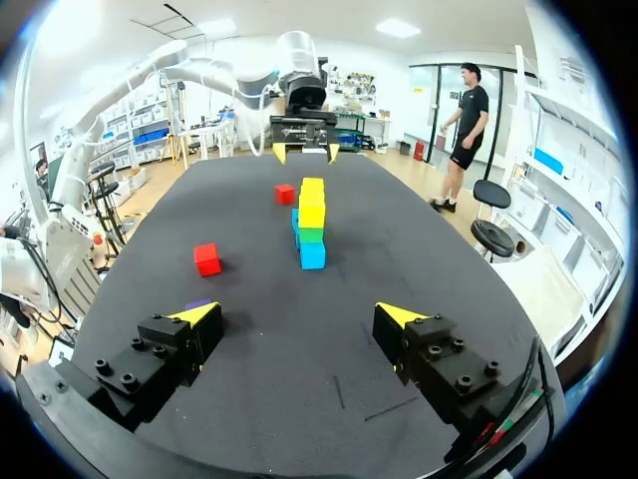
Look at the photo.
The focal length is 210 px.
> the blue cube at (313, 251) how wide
0.032 m
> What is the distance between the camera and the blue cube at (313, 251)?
0.270 m
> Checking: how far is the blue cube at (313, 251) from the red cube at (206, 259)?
0.138 m
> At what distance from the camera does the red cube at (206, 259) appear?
0.246 m
